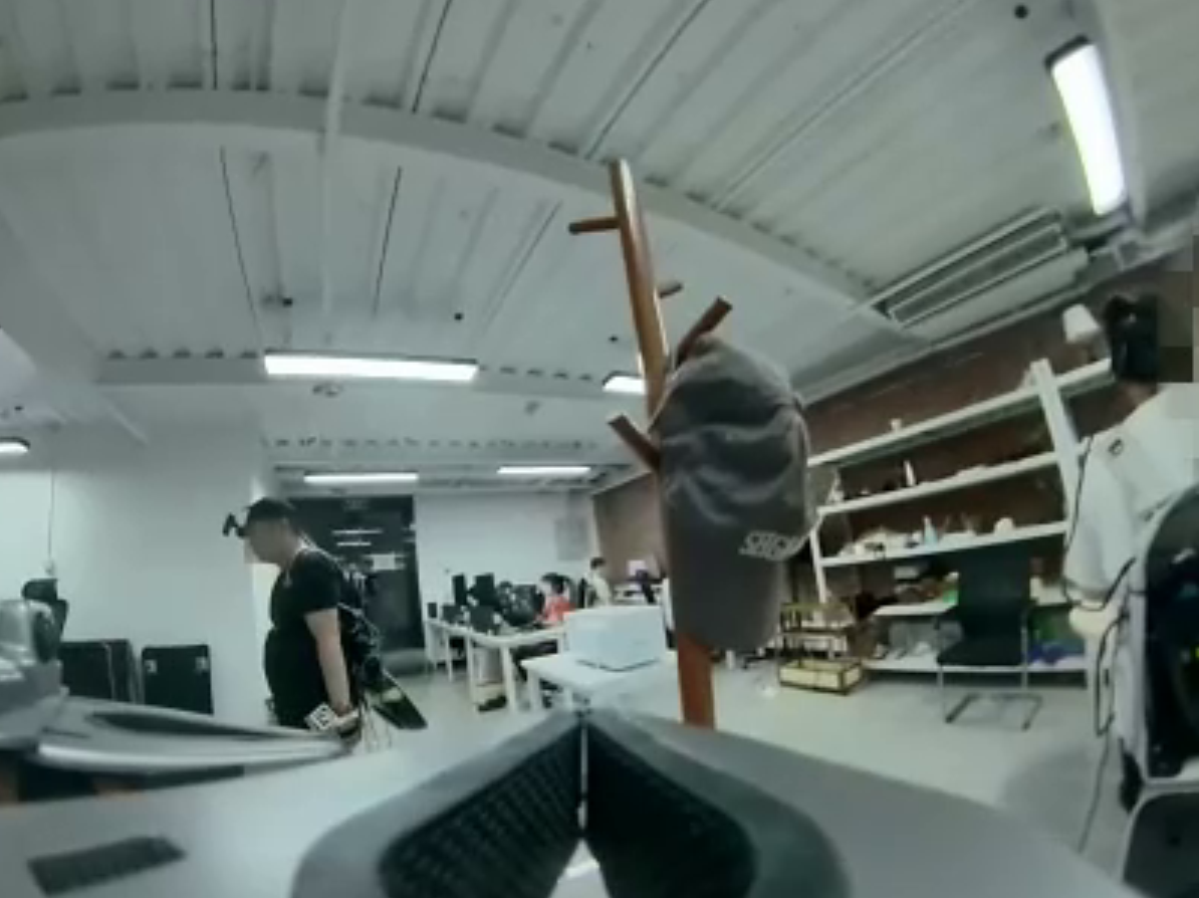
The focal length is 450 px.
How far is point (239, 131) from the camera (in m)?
1.066
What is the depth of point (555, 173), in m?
1.622
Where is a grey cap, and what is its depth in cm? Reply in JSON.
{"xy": [733, 435], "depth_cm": 33.9}
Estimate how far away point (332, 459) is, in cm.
451.1
